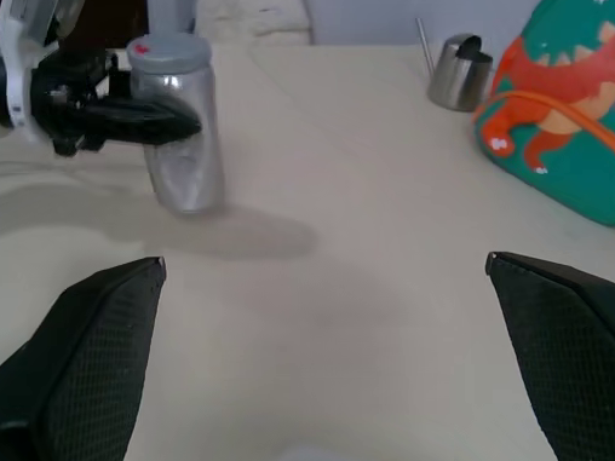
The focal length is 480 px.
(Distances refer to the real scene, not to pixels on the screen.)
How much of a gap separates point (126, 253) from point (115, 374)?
0.988 ft

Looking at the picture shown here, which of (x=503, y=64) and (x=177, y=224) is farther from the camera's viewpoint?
(x=503, y=64)

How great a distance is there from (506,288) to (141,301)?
0.071 m

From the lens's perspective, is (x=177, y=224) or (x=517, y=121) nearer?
(x=177, y=224)

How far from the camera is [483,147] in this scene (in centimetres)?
56.2

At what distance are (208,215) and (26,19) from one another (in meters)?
0.193

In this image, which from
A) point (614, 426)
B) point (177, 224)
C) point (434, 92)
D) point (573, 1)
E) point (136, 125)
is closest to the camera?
point (614, 426)

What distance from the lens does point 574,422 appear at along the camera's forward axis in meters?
0.075

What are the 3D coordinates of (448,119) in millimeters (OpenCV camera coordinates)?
(191, -152, 658)

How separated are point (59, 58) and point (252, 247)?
0.616 feet

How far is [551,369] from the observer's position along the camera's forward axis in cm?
8.1

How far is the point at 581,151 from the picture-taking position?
1.581 ft

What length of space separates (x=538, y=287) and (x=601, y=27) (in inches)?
20.28

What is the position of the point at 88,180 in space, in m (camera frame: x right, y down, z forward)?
(-0.194, -0.044, 0.418)

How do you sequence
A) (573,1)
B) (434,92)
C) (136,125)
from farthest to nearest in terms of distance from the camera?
(434,92) → (573,1) → (136,125)

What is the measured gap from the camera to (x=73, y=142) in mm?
307

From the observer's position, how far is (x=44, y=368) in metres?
0.060

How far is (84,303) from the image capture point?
72mm

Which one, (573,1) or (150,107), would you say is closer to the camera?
(150,107)

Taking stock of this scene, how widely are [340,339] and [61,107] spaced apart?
23.2 cm

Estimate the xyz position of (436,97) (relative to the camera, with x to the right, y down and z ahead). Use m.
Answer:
(0.185, -0.193, 0.699)

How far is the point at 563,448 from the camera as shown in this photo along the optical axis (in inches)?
3.06

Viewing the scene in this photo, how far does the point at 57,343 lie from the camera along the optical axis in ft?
0.211
